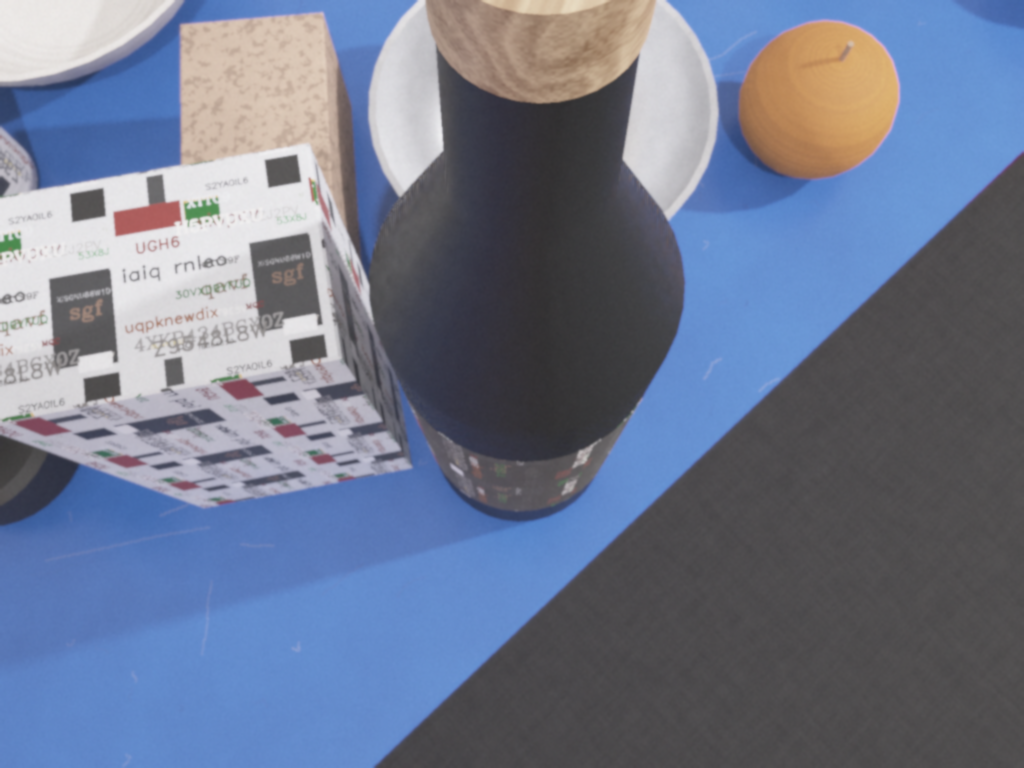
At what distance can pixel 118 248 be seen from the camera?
0.232 m

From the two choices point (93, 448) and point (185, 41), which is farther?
point (185, 41)

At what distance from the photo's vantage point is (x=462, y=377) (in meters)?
0.190

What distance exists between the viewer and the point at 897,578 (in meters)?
1.006

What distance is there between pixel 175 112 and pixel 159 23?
0.046m

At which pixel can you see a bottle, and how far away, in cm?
[528,254], 15.7 cm

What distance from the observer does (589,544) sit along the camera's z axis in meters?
0.378

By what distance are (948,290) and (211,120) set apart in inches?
39.27

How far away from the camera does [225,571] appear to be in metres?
0.375

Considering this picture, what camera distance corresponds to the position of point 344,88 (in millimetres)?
412

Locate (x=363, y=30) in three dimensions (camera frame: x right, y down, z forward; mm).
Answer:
(-75, -179, 445)

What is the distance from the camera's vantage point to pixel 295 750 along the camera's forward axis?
14.06 inches

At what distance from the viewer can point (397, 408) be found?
0.365 meters

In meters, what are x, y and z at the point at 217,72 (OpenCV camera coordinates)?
(-0.120, -0.127, 0.358)

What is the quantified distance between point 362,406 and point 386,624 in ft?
0.445

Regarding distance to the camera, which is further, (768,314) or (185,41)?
(768,314)

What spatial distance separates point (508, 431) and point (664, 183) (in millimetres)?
229

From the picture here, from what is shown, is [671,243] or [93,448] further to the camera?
[93,448]
